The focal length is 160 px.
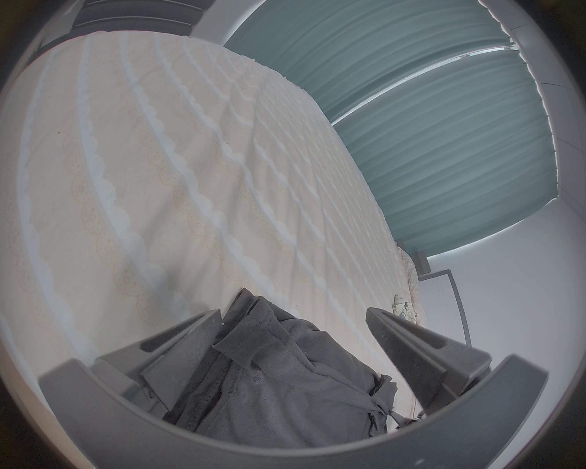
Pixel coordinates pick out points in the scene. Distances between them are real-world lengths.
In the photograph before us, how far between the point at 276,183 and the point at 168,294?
0.209 meters

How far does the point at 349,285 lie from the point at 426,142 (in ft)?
5.057

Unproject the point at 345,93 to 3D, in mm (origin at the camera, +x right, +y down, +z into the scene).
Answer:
(456, -1209, 1040)

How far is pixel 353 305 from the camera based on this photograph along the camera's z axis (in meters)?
0.314

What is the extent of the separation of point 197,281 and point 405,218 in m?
1.875

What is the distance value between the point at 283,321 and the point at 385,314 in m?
0.110

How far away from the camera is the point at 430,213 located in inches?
51.75

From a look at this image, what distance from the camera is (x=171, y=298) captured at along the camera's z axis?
0.099 meters

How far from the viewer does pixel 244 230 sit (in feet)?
0.571

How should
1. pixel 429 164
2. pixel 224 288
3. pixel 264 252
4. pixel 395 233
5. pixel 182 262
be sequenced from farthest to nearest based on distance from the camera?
1. pixel 395 233
2. pixel 429 164
3. pixel 264 252
4. pixel 224 288
5. pixel 182 262

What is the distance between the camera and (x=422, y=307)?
0.897 metres

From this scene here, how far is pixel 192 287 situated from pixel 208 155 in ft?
0.489

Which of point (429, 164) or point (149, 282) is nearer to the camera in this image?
point (149, 282)

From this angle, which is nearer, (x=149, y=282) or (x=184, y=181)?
(x=149, y=282)

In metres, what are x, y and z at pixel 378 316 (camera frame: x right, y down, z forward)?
(0.048, 0.045, 0.075)

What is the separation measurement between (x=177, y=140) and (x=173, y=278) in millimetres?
148

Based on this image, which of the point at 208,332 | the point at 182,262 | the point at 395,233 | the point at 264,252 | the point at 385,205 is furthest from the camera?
the point at 395,233

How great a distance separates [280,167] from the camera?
0.272 m

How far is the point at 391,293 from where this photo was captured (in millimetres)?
616

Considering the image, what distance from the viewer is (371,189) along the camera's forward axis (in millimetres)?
1439

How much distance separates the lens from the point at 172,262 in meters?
0.109

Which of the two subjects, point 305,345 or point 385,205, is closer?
point 305,345

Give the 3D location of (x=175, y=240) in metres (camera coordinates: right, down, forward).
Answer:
(-0.099, 0.005, 0.115)
